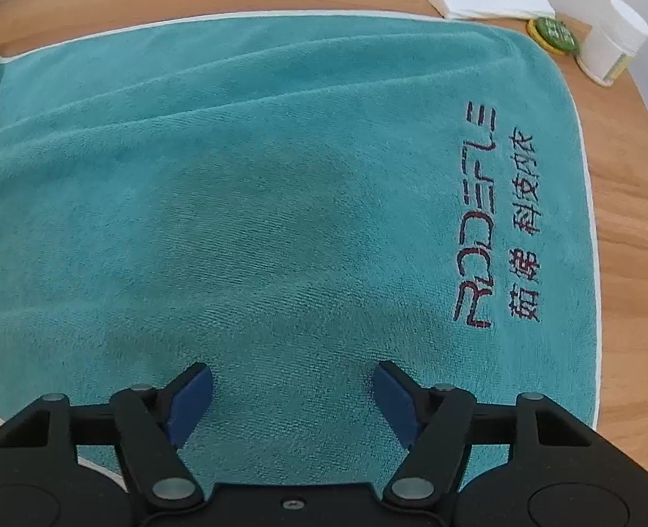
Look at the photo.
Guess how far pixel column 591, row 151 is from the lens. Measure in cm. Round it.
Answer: 23
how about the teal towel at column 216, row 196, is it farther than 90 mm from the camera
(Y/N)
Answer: Y
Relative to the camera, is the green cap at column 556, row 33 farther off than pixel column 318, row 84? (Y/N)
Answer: Y
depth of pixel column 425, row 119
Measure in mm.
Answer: 206
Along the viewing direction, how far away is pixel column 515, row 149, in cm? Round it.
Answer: 21
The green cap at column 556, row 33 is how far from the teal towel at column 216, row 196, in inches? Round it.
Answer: 12
